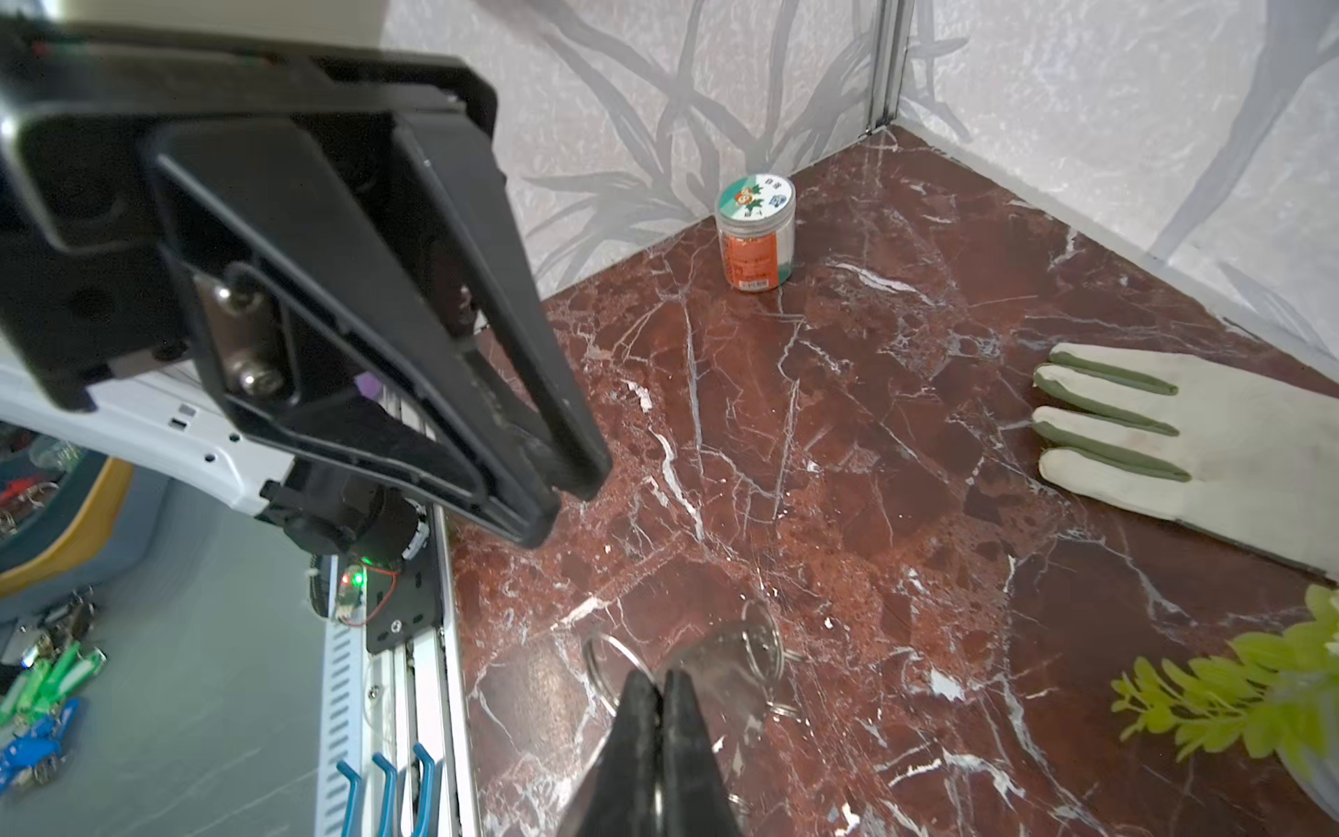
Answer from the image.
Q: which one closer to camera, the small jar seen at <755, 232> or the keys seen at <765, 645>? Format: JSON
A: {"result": "keys"}
